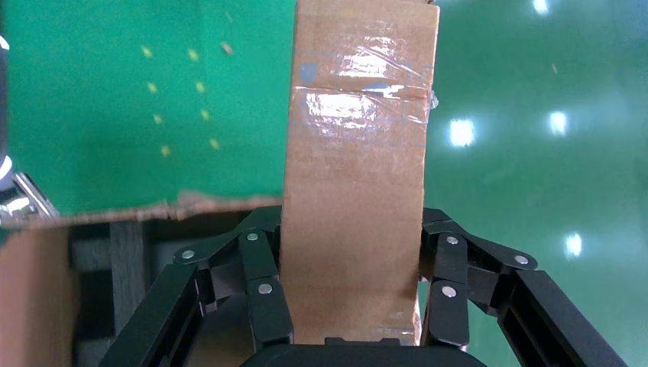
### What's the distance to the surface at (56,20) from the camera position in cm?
48.9

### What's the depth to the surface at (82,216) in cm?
49.8

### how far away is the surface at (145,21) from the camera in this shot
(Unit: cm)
53.0

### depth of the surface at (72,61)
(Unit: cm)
49.5

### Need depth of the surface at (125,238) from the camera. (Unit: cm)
51.5

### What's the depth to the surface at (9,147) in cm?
46.9

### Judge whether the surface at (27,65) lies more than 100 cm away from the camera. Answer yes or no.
No

